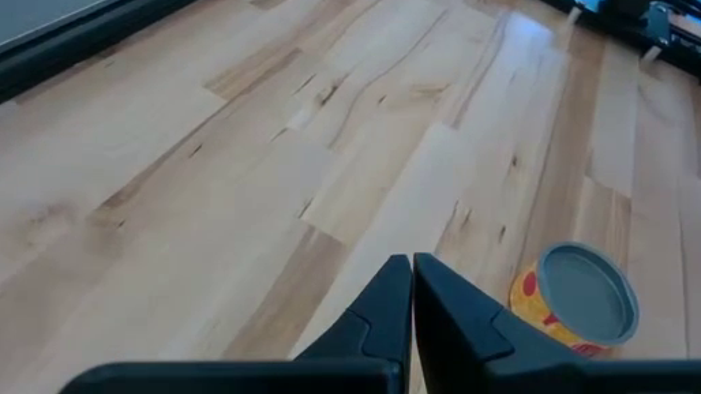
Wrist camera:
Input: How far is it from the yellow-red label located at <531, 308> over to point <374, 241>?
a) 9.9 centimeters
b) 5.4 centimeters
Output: a
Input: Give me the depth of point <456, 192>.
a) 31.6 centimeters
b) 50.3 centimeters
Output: a
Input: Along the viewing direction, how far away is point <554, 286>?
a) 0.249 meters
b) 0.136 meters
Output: a
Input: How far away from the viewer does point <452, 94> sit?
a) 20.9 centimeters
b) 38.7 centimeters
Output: b
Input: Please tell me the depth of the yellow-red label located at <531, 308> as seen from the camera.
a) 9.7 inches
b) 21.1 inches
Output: a
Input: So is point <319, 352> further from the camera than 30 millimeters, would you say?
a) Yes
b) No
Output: a
